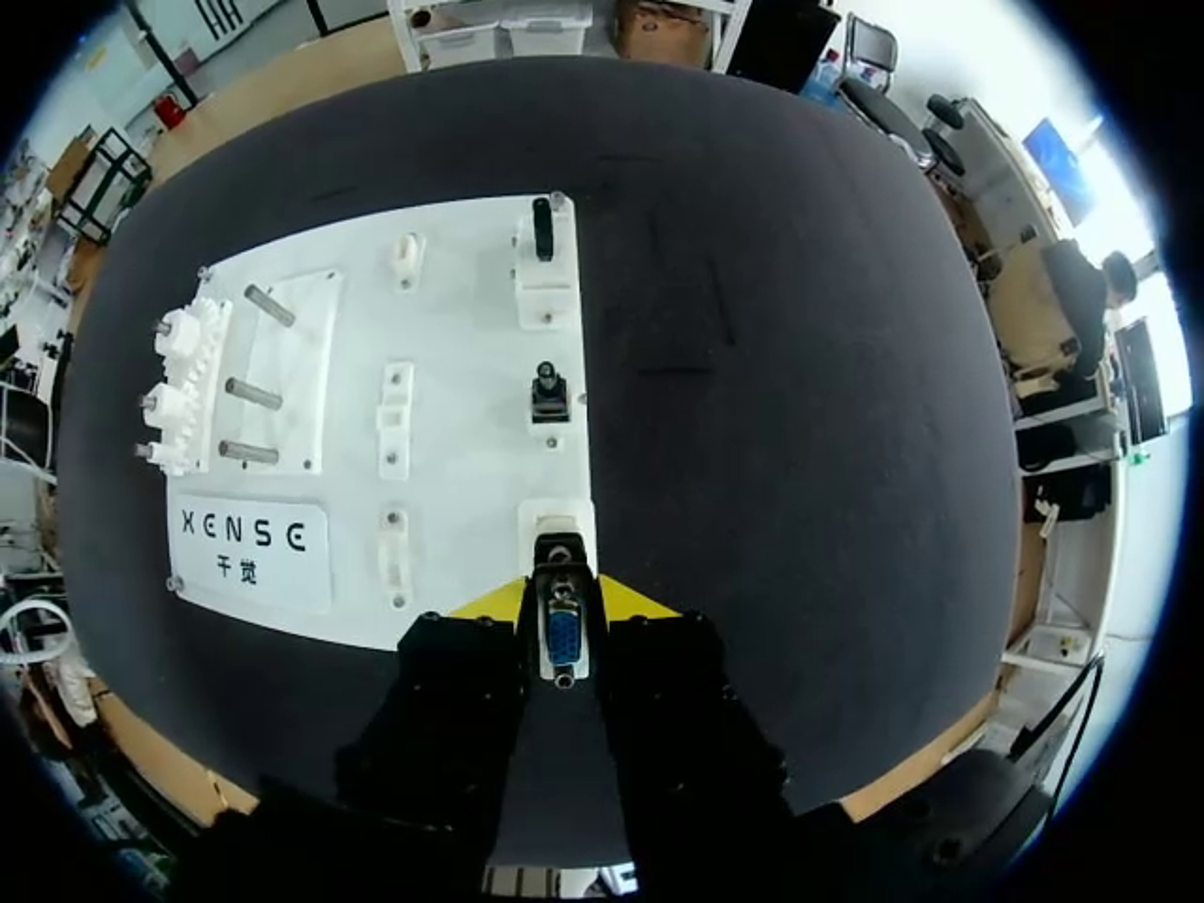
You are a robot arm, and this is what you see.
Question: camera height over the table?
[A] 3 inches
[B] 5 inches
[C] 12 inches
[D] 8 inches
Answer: D

